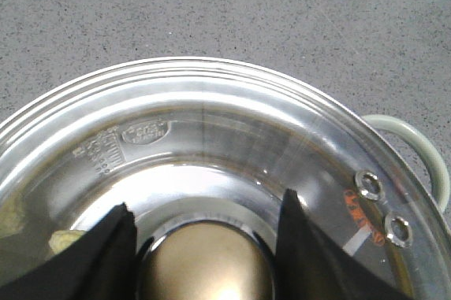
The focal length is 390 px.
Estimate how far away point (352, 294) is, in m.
0.075
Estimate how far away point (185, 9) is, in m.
0.407
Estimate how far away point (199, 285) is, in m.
0.100
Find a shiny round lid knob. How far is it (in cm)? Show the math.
Pixel: (203, 285)
Edges: (136, 298), (274, 276)
Apparent size = sqrt((274 - 136)^2 + (298 - 276)^2) = 140 px
Actual size ≈ 3.8 cm
Distance from the camera = focal length * actual size / apparent size = 390 * 3.8 / 140 = 10.6 cm
